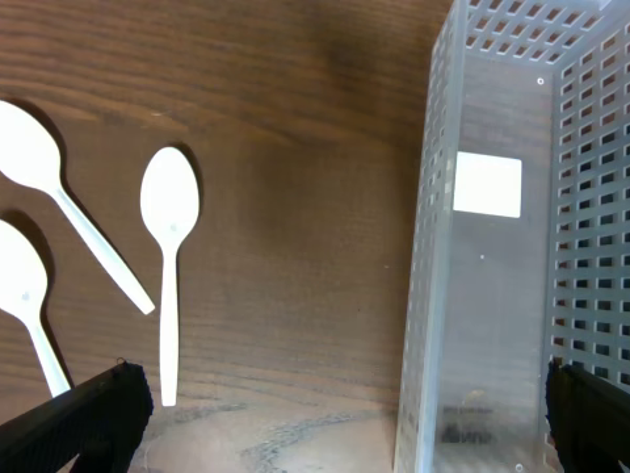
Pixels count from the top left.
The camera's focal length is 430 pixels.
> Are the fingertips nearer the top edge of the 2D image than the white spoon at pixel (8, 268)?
No.
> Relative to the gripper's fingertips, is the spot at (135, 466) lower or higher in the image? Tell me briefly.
In the image, the spot at (135, 466) appears lower than the gripper's fingertips.
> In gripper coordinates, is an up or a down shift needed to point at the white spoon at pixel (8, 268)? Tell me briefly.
Move the gripper down.
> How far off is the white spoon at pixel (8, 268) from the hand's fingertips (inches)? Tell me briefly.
10.9 in.
